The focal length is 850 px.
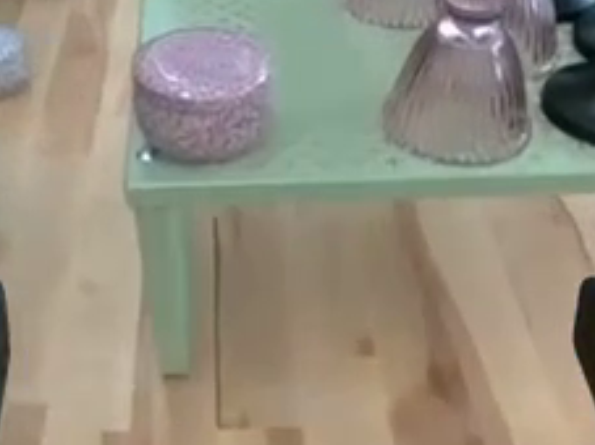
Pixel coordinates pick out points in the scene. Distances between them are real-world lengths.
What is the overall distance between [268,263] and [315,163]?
0.16 meters

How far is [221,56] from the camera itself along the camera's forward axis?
1.223 feet

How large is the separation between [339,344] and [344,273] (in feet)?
0.18

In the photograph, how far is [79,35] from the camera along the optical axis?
0.73m

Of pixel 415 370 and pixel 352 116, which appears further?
pixel 415 370

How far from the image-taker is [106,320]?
489mm

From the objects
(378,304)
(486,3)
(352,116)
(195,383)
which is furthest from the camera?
(378,304)

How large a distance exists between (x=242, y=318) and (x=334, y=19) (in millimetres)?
180

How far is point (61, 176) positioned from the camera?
1.915 ft

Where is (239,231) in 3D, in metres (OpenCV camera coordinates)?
(-0.038, 0.006, 0.551)

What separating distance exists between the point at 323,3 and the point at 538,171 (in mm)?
181

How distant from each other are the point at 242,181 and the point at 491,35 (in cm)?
12.7

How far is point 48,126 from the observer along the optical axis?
629mm

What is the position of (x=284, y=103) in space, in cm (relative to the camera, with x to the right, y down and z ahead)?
(-0.7, -5.9, 41.9)

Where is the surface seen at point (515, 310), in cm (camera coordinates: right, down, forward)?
(12.6, 5.1, 51.1)

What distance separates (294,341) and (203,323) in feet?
0.18

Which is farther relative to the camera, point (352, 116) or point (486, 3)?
point (352, 116)

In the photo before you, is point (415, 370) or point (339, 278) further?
point (339, 278)

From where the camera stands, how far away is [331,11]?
49.5 centimetres

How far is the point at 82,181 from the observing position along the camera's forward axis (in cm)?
58.2

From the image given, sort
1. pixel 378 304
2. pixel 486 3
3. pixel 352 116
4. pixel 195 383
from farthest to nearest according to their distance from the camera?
pixel 378 304, pixel 195 383, pixel 352 116, pixel 486 3

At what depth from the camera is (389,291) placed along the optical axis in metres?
0.52

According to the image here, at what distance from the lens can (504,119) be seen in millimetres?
386
